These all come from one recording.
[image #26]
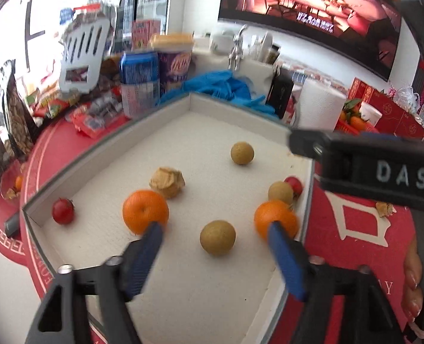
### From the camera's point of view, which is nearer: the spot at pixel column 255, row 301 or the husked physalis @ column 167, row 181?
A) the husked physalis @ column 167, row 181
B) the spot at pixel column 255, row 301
B

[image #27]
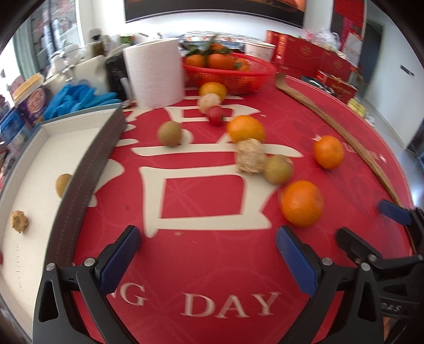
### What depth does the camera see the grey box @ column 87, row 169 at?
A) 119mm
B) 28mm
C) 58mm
A

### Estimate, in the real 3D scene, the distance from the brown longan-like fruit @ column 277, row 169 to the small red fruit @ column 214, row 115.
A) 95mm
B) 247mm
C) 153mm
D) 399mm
A

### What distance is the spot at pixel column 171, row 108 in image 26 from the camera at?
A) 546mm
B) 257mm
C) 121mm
B

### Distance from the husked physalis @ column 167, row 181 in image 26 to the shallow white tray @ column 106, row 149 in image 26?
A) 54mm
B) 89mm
B

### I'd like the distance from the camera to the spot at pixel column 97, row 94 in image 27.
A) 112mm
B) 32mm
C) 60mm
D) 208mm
D

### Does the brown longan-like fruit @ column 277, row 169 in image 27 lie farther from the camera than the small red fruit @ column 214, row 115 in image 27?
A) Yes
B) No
B

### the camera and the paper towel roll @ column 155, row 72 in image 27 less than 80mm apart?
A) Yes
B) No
B

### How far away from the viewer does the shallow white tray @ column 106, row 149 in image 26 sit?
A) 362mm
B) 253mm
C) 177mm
C

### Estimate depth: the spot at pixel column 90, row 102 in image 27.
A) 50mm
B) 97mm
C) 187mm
C

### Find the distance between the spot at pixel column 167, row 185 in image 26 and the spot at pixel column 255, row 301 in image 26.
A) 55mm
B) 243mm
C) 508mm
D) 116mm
D

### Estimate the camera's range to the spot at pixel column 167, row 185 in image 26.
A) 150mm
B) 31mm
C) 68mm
A

